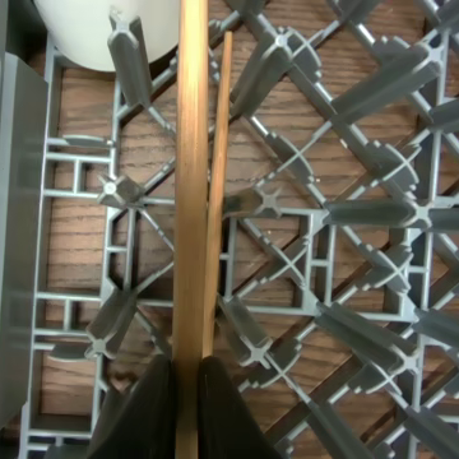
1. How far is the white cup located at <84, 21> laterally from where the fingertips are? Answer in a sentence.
Compared with the fingertips, the white cup located at <84, 21> sits off to the side by 0.040 m to the left.
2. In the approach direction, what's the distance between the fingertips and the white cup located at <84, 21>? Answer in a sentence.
Measured along the approach axis, the fingertips are short of the white cup located at <84, 21> by 0.107 m.
